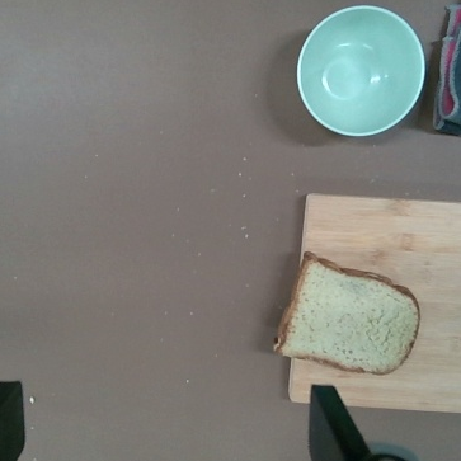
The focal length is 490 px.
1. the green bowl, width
0.118 metres
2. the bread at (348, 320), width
0.140 metres
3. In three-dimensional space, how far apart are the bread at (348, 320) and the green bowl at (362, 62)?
0.270 metres
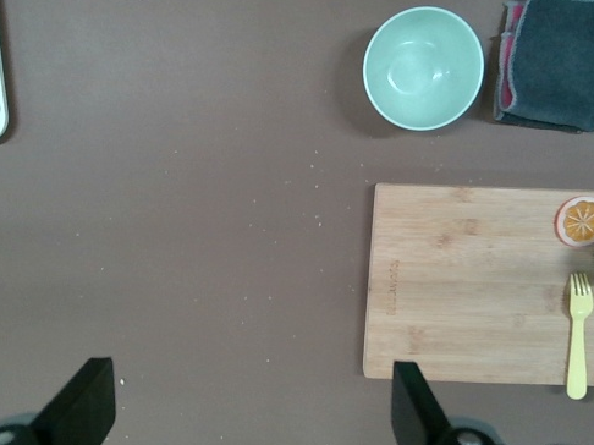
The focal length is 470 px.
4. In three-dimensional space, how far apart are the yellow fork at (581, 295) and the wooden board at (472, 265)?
0.129 metres
